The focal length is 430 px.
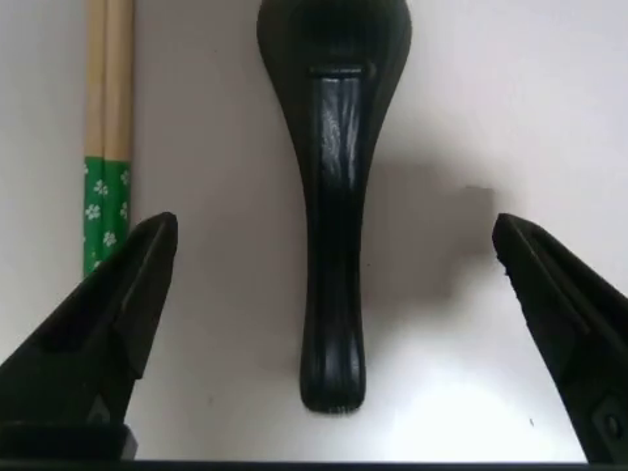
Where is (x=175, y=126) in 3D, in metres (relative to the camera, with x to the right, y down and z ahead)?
(-0.051, -0.040, 0.157)

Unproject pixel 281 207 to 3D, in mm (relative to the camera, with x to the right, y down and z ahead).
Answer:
(-12, -10, 159)

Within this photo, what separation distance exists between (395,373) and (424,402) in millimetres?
16

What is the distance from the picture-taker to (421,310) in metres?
0.16

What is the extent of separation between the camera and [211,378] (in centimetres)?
16.4

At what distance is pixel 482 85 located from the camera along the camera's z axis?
0.509ft

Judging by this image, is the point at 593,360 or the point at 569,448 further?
the point at 569,448

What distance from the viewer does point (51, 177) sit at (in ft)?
0.51

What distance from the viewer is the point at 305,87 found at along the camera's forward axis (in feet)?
0.43

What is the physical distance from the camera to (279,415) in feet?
0.54

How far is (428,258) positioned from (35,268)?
0.15 metres

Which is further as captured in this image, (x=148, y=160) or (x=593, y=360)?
(x=148, y=160)

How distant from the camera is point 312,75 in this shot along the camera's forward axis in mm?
131

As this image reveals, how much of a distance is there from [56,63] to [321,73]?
0.319 ft

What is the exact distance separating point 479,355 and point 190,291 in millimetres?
112

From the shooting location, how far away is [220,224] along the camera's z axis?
16.0cm

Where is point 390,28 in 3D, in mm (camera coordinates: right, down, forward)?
(24, -65, 133)

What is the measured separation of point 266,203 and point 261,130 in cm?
2.7

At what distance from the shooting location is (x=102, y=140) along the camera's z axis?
14.8 cm

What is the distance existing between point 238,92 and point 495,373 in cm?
14.2
